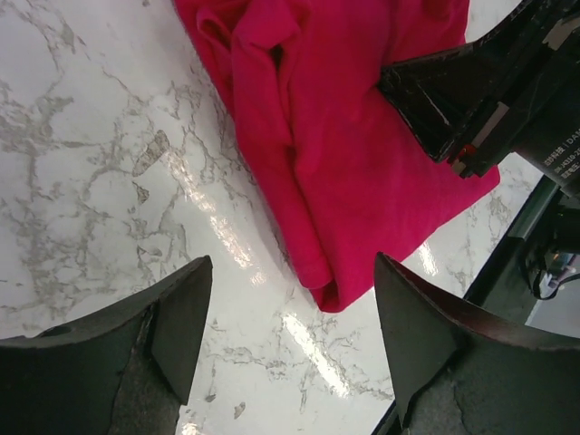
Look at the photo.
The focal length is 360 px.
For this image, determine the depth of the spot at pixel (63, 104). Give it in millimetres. 154 millimetres
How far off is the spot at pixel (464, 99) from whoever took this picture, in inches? 8 inches
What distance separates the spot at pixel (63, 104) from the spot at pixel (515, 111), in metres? 0.21 metres
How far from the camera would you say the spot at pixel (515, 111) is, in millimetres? 166 millimetres
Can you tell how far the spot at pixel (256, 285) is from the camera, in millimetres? 225 millimetres
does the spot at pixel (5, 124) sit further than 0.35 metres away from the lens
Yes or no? No
